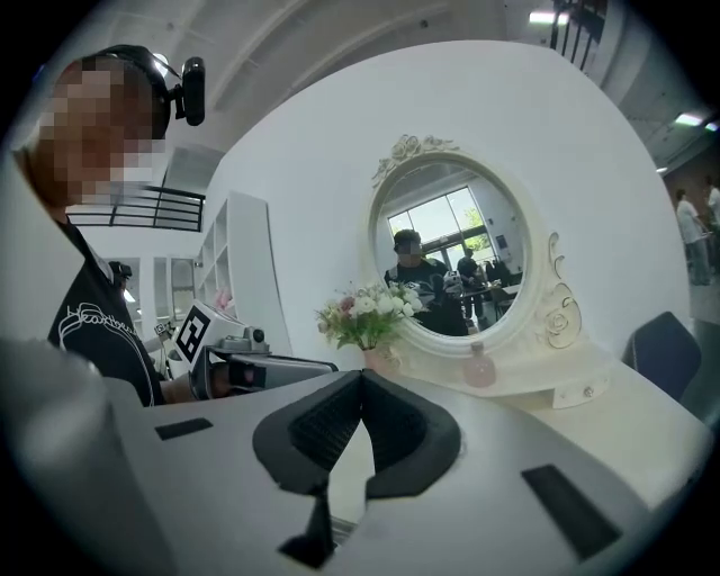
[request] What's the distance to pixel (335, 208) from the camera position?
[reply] approx. 61.0cm
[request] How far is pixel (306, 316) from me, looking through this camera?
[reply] approx. 71.6cm
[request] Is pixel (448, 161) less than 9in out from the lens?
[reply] no
